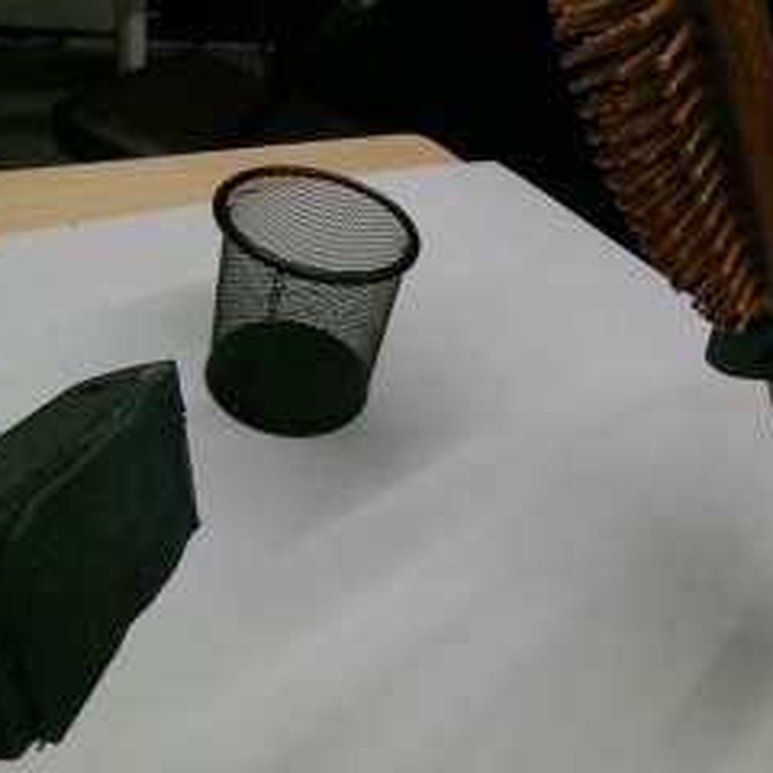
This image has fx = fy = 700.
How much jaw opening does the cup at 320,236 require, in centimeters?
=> 7.6
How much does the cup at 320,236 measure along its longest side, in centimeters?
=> 12.6
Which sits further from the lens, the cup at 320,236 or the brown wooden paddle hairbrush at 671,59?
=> cup
